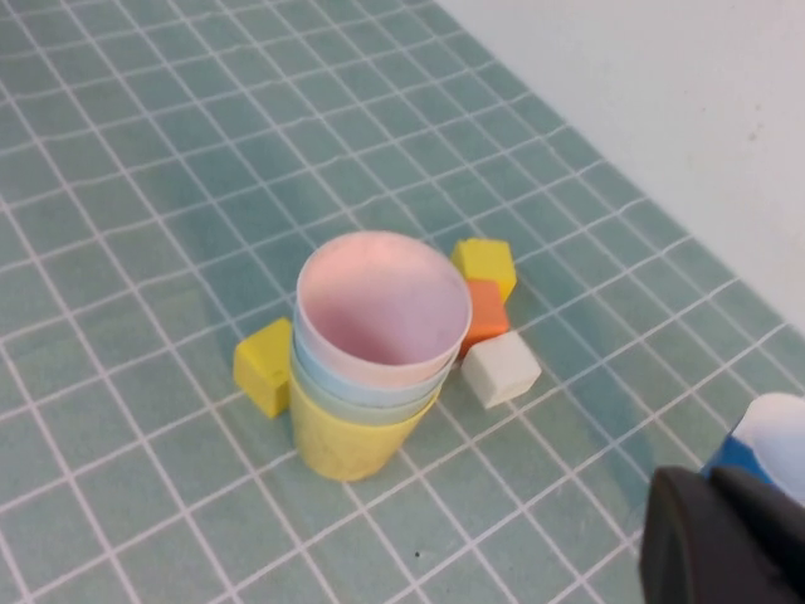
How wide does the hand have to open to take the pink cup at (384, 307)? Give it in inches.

3.0 inches or so.

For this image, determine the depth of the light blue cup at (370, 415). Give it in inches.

Roughly 13.6 inches from the viewpoint.

